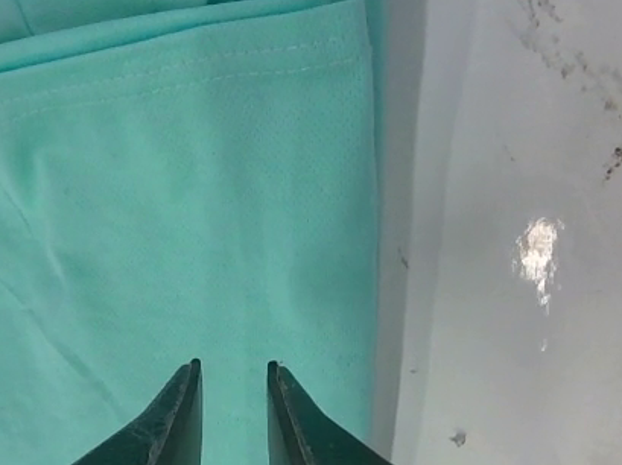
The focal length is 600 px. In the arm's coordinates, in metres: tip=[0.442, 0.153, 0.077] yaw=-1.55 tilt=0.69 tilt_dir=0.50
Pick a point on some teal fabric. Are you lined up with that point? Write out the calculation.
Teal fabric: pixel (126, 198)
Spot straight below the gripper: (286, 326)
Gap right in the image ≈ -0.052 m
Gap up in the image ≈ 0.040 m
Image right, in the arm's axes = (cos(yaw), sin(yaw)) = (cos(-1.55), sin(-1.55)) = (0.021, -1.000)
Image up, in the arm's axes = (-sin(yaw), cos(yaw)) = (1.000, 0.021)
Move = gap right × image right + gap up × image up = -0.052 × (0.021, -1.000) + 0.040 × (1.000, 0.021) = (0.039, 0.053) m
New position = tip + move = (0.442, 0.153) + (0.039, 0.053) = (0.481, 0.206) m
Distance to move = √(0.039² + 0.053²) = 0.066 m
Lined up (within 0.02 m)? 0.066 ≥ 0.02, so no
